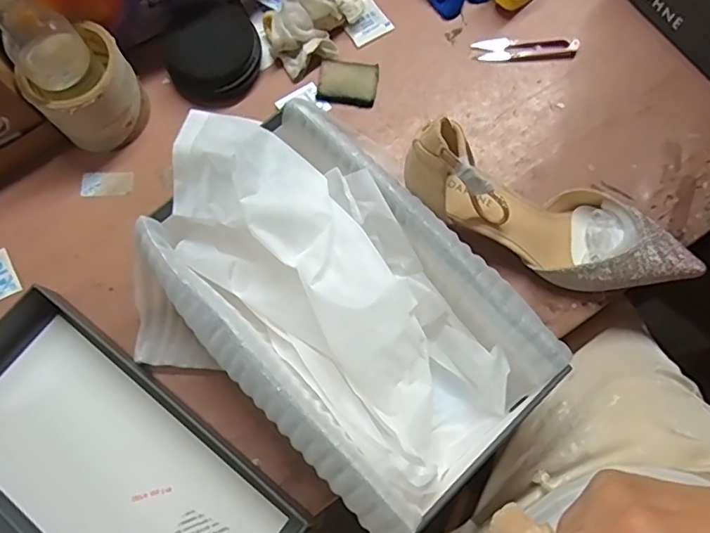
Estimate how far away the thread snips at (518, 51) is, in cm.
55.5
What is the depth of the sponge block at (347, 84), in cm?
54.8
